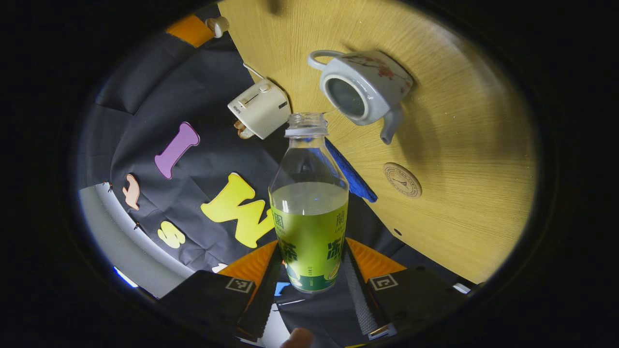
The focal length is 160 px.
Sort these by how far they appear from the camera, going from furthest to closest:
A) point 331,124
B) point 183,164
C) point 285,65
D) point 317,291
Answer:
1. point 183,164
2. point 331,124
3. point 285,65
4. point 317,291

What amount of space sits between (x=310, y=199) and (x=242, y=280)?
2.85 inches

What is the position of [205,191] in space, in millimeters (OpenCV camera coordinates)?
(-476, 73, 592)

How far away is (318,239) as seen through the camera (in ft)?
0.33

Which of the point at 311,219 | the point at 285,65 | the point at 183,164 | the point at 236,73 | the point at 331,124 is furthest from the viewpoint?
the point at 183,164

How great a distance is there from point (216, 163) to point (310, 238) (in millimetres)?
636

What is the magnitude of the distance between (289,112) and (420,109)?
41.3 centimetres

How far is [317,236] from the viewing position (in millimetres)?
98

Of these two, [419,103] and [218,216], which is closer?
[419,103]

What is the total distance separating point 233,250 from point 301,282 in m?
0.72

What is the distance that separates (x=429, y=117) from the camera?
0.379 ft

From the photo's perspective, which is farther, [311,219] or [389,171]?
[389,171]

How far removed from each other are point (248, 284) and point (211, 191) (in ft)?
2.19

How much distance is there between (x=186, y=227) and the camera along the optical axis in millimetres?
615

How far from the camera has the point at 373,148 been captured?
0.28m

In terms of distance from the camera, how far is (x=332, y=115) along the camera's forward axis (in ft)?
0.98

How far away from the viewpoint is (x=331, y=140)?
420mm

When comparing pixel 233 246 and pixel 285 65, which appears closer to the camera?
pixel 285 65

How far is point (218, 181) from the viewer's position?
0.59m

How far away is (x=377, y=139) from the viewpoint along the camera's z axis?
9.54 inches

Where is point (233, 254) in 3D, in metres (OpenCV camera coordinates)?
(-0.396, 0.458, 0.645)

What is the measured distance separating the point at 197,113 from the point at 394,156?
78.0cm

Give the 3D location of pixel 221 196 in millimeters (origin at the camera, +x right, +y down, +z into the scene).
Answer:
(-392, 98, 602)
